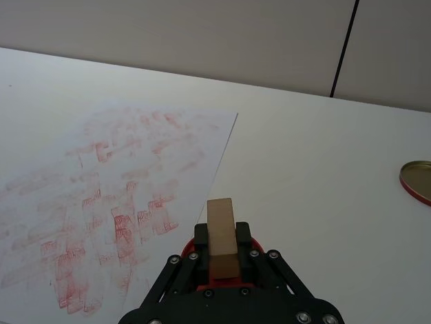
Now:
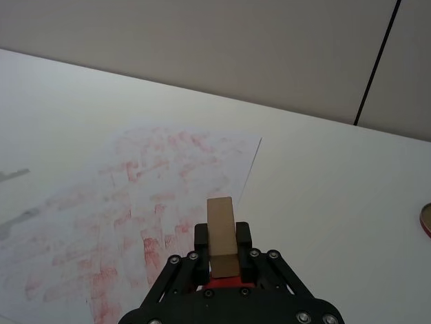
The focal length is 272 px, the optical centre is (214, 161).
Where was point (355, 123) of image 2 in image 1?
[331, 95]
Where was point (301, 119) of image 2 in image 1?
[277, 94]
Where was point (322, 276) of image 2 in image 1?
[304, 239]
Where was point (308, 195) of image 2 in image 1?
[287, 164]
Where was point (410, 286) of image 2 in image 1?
[391, 242]
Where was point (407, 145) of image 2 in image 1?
[382, 113]
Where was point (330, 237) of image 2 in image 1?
[311, 202]
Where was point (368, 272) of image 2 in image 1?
[349, 233]
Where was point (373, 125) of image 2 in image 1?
[348, 96]
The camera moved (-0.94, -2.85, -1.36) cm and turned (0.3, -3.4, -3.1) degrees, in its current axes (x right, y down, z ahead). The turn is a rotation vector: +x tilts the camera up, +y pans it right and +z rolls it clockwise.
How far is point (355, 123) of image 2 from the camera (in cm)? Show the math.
Same point in image 1: (331, 95)
Lens distortion: small
Corrected for the turn = (331, 95) rotated by (-0.3, 3.4, 3.1) degrees = (354, 102)
Shift in y = 102 − 123 = -21 px
Pixels from centre = 102 − 161 = -59 px
Depth = (focal length × move down − pixels from centre × move ahead) / shift = (272 × (-2.85) − (-59) × (-1.36)) / (-21) = (-775.2 − 80.24) / (-21) = -855.44 / (-21) = 40.7 cm
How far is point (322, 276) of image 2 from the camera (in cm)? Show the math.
Same point in image 1: (304, 239)
Lens distortion: small
Corrected for the turn = (304, 239) rotated by (-0.3, 3.4, 3.1) degrees = (318, 248)
Shift in y = 248 − 276 = -28 px
Pixels from centre = 248 − 161 = 87 px
Depth = (focal length × move down − pixels from centre × move ahead) / shift = (272 × (-2.85) − 87 × (-1.36)) / (-28) = (-775.2 − (-118.32)) / (-28) = -656.88 / (-28) = 23.5 cm
